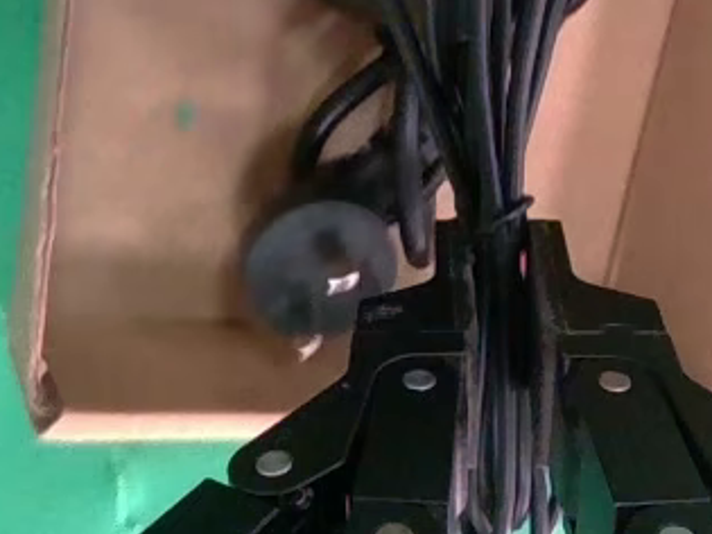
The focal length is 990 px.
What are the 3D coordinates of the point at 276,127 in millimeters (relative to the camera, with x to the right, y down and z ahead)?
(-19, -35, 249)

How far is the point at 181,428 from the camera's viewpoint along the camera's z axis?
21.4 cm

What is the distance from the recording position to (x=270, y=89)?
9.68 inches

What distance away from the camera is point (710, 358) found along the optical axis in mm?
249

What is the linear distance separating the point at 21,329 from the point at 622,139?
16.3cm

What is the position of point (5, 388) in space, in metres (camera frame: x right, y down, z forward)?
(-0.083, 0.029, 0.245)

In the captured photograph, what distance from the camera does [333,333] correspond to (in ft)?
0.807

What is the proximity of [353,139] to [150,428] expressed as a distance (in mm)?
88

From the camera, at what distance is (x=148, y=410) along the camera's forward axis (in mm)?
213

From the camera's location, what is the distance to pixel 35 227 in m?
0.222

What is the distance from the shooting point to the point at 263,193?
25.2cm

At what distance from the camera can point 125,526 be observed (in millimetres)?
272

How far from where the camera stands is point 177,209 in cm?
24.4

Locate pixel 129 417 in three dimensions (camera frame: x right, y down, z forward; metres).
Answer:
(-0.046, 0.031, 0.209)
